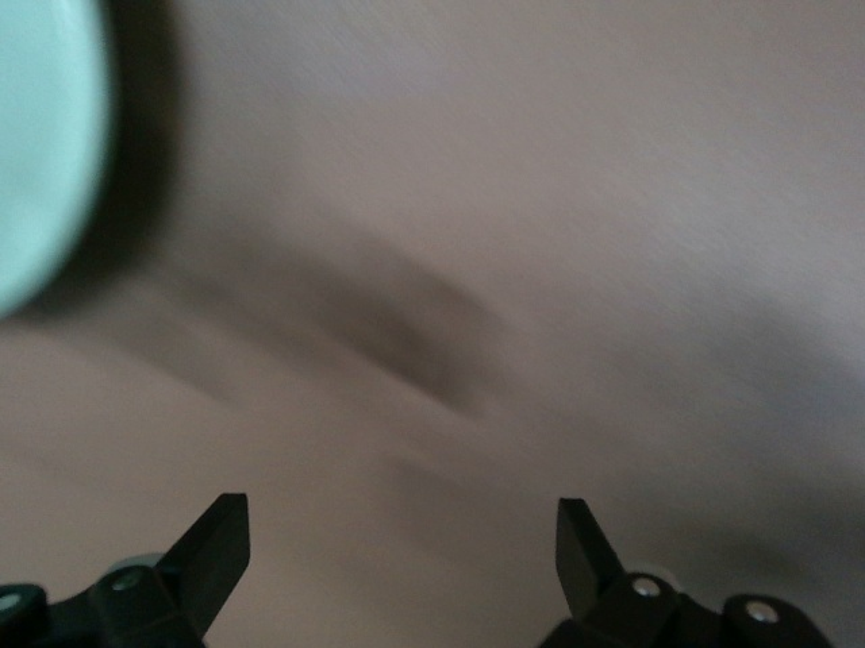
by how far is the pale mint-green plate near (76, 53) above or below the gripper axis in the wrist cam image
Reply in plain English.
I'd say 140 millimetres up.
The pale mint-green plate, relative to the gripper: left side or right side? Reply in plain English.
left
Depth estimate for the pale mint-green plate, please. Reply in plain English.
Around 143 millimetres.
